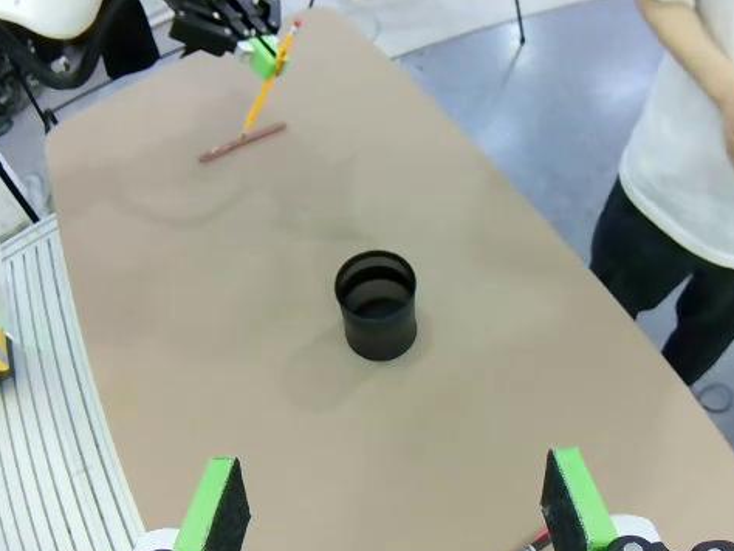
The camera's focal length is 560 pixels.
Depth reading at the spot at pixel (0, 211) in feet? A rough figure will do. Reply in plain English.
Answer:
Along the camera's viewing axis, the spot at pixel (0, 211) is 6 ft out.
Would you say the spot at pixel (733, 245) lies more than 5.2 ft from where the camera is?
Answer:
No.
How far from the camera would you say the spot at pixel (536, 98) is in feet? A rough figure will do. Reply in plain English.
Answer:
Seen from the camera, the spot at pixel (536, 98) lies at a depth of 7 ft.
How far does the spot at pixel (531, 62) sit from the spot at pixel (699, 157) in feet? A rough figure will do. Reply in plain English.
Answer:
A string stretched from the spot at pixel (699, 157) to the spot at pixel (531, 62) would measure 6 ft.
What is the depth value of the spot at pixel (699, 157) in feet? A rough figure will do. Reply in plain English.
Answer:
The z-distance from the camera to the spot at pixel (699, 157) is 2 ft.
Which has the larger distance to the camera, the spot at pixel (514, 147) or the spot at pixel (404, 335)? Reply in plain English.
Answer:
Comparing the spot at pixel (404, 335) and the spot at pixel (514, 147), the more distant object is the spot at pixel (514, 147).
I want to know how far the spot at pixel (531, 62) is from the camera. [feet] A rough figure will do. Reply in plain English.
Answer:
Measured from the camera, the spot at pixel (531, 62) is 8 ft away.
